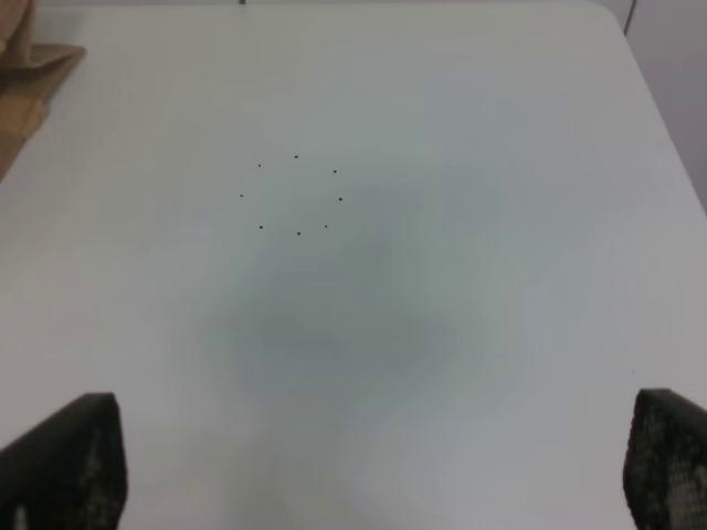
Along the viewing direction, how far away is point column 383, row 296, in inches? about 18.2 inches
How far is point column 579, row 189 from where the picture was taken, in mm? about 537 millimeters
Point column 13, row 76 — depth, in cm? about 60.0 centimeters
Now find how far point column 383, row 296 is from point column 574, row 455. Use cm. about 15.6 centimeters
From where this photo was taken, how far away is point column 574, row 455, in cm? about 39.2 centimeters
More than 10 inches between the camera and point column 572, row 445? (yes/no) yes
